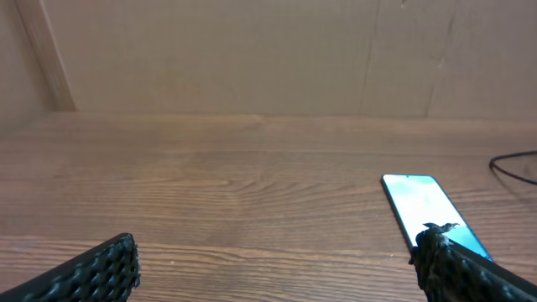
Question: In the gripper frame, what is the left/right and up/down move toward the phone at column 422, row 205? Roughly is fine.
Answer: 20 centimetres to the right / 14 centimetres down

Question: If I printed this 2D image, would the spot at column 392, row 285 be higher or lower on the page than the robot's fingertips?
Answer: lower

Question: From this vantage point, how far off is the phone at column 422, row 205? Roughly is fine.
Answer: 35 centimetres

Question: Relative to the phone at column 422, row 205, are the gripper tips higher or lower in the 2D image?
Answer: lower

